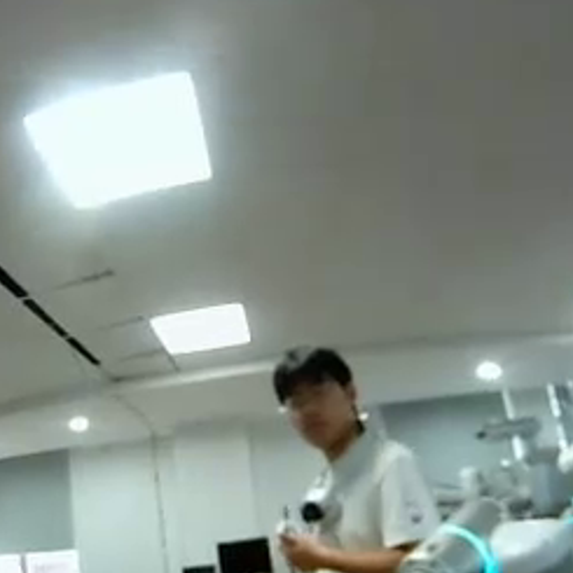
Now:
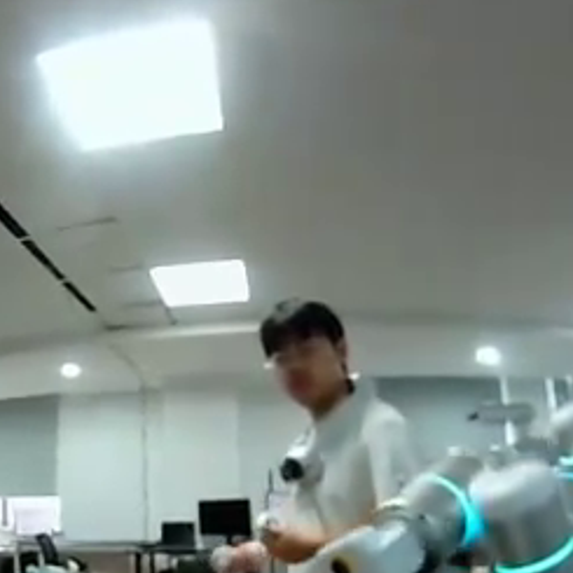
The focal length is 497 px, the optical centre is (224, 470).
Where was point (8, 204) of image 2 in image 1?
[6, 265]
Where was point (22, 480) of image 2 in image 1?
[38, 535]
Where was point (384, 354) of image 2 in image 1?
[388, 380]
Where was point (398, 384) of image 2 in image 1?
[403, 409]
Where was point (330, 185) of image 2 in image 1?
[320, 222]
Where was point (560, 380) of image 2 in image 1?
[560, 385]
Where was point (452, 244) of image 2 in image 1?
[443, 266]
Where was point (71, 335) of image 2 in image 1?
[77, 389]
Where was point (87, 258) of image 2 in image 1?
[88, 313]
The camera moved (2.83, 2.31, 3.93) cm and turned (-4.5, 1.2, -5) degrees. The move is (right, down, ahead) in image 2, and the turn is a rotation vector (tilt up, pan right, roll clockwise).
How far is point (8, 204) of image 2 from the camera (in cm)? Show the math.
Same point in image 1: (6, 265)
Lens distortion: too large to triangulate
Depth ≈ 201.5 cm
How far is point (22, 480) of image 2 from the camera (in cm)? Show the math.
Same point in image 1: (38, 535)
Lens distortion: too large to triangulate
Depth ≈ 532.7 cm
